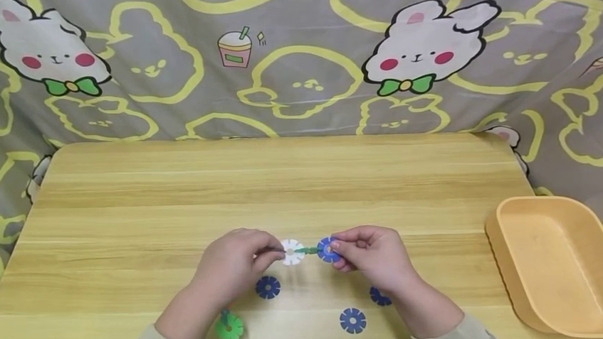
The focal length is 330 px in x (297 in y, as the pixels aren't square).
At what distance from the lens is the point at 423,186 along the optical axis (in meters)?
0.690

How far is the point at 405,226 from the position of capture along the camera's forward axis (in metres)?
0.627

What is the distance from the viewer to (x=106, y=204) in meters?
0.629

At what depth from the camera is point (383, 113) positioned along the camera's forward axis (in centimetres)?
71.9

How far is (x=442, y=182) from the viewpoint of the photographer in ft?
2.282

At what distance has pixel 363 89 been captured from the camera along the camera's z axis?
2.164ft

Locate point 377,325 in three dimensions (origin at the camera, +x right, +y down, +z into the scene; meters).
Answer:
(0.122, 0.278, 0.524)

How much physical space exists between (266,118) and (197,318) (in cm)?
46.5

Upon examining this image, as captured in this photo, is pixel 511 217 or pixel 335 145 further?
pixel 335 145

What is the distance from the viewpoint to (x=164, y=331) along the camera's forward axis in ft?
1.157

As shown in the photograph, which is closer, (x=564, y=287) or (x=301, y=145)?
(x=564, y=287)

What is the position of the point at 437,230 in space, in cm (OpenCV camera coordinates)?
(24.9, 12.5, 62.2)

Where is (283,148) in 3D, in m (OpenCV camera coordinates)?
(-0.040, -0.052, 0.736)

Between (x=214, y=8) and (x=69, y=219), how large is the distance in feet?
1.646

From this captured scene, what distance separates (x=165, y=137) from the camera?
72.7cm

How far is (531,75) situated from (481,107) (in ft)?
0.341

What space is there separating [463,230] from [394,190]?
0.481ft

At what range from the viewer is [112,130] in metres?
0.692

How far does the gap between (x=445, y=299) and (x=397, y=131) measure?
0.452 meters

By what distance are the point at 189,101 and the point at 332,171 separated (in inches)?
12.80

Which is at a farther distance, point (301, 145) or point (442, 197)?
point (301, 145)
